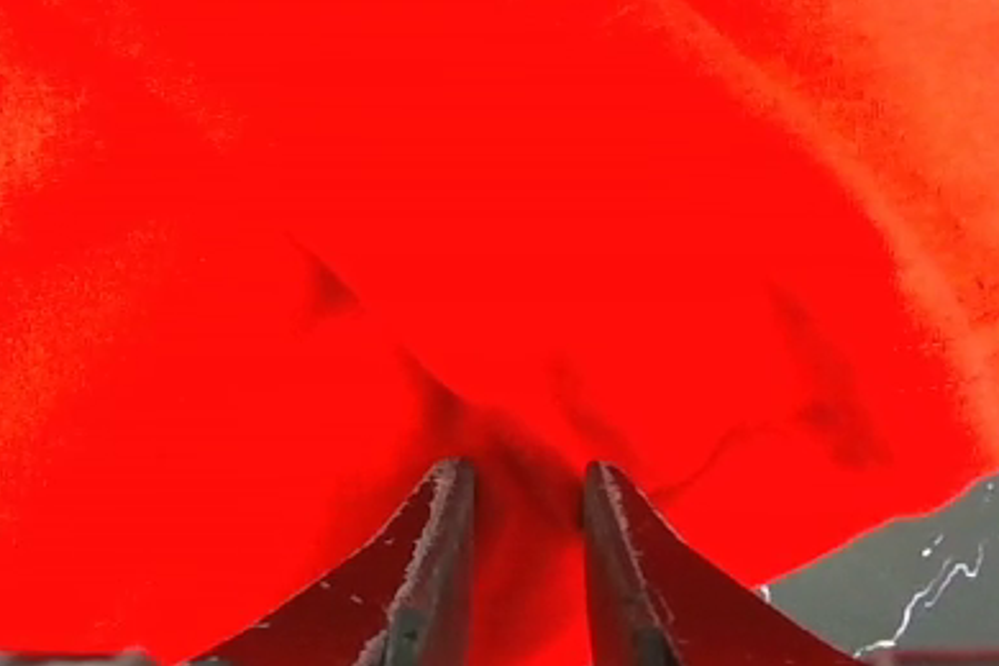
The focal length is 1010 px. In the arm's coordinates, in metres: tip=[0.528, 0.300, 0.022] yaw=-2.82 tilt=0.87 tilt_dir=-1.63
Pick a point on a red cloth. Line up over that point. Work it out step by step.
Red cloth: pixel (231, 124)
Where the gripper would land: (523, 484)
Offset right in the image ≈ -0.040 m
Offset up in the image ≈ 0.050 m
Image right, in the arm's axes = (cos(yaw), sin(yaw)) = (cos(-2.82), sin(-2.82)) = (-0.949, -0.316)
Image up, in the arm's axes = (-sin(yaw), cos(yaw)) = (0.316, -0.949)
Move = offset right × image right + offset up × image up = -0.040 × (-0.949, -0.316) + 0.050 × (0.316, -0.949) = (0.054, -0.035) m
Target = tip + move = (0.528, 0.300) + (0.054, -0.035) = (0.582, 0.265) m
Distance to move = √(0.054² + (-0.035)²) = 0.064 m
Already lined up (within 0.02 m)? 0.064 ≥ 0.02, so no
